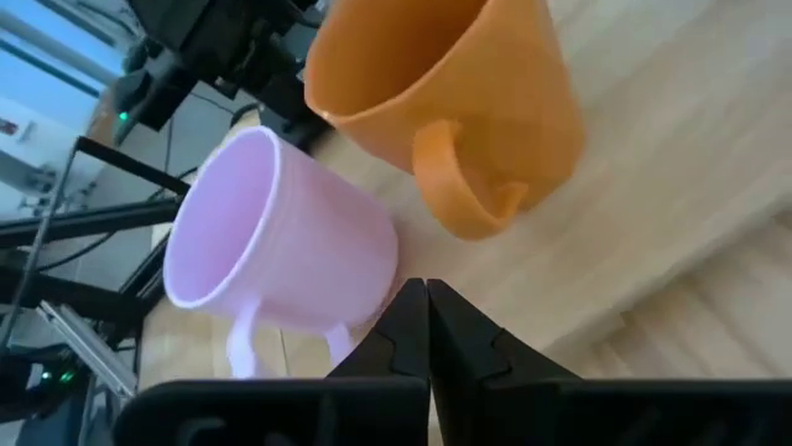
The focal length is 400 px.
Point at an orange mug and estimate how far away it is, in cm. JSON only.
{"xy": [458, 87], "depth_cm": 12.0}
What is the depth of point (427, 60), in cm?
19.3
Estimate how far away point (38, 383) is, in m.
0.590
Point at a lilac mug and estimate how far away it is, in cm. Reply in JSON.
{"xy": [285, 248], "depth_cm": 15.9}
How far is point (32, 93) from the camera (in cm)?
424.5
